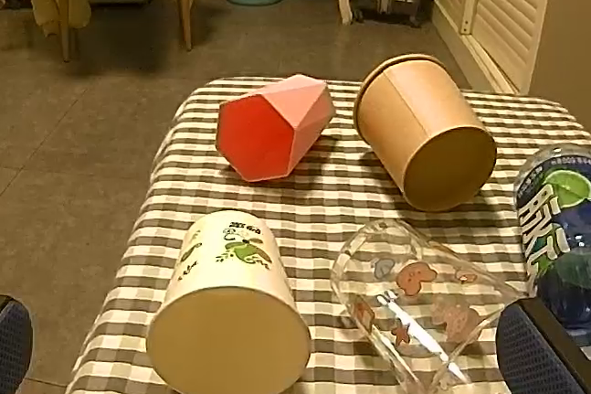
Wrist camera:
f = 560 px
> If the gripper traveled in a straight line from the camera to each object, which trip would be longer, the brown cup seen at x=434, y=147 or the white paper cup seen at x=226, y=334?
the brown cup
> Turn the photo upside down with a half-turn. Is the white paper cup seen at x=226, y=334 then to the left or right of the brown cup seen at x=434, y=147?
right
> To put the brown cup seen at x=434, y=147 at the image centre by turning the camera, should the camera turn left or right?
right
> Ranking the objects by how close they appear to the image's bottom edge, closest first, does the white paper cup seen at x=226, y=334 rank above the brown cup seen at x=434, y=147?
yes
